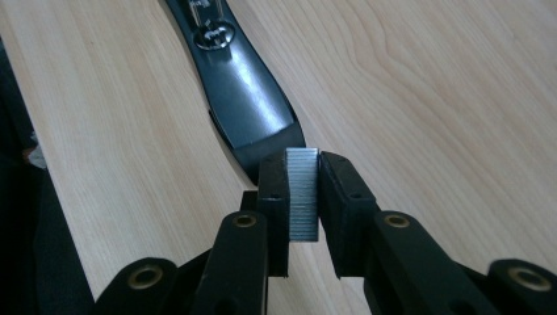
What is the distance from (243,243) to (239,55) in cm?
16.0

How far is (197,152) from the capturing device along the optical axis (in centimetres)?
19.2

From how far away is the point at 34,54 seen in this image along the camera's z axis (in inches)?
8.31

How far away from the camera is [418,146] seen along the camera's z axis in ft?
0.639

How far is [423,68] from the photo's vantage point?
212 mm

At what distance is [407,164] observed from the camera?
191 mm

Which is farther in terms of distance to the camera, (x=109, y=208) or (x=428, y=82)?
(x=428, y=82)

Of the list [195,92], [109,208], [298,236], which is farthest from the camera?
[195,92]

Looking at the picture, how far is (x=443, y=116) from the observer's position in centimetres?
20.1

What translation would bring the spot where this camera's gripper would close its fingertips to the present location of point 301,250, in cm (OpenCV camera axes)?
(0.6, 5.1, 6.3)

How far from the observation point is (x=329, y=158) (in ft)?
0.320

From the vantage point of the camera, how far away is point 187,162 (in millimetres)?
190

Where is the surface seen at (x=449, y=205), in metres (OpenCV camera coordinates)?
(0.111, 0.031, 0.184)

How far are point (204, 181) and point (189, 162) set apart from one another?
0.056ft

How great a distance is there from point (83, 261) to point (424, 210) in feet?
0.702

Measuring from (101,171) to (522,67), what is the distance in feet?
1.019

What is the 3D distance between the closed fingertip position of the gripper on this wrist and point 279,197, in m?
0.038

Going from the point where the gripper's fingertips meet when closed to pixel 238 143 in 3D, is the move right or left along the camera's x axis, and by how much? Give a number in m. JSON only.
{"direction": "left", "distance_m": 0.033}

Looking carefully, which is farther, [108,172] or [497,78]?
[497,78]

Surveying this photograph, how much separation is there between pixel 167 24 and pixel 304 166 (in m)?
0.182

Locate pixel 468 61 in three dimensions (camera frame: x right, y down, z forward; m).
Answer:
(0.144, -0.073, 0.214)

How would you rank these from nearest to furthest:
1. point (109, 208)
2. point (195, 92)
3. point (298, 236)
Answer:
point (298, 236) < point (109, 208) < point (195, 92)

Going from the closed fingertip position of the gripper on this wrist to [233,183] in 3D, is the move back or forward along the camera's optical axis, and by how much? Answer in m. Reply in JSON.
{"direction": "forward", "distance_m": 0.074}

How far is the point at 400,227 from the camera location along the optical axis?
67 millimetres

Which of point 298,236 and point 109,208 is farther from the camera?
point 109,208

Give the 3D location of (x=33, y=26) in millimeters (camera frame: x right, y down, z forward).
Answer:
(-187, -100, 218)

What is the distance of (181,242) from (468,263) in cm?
17.6
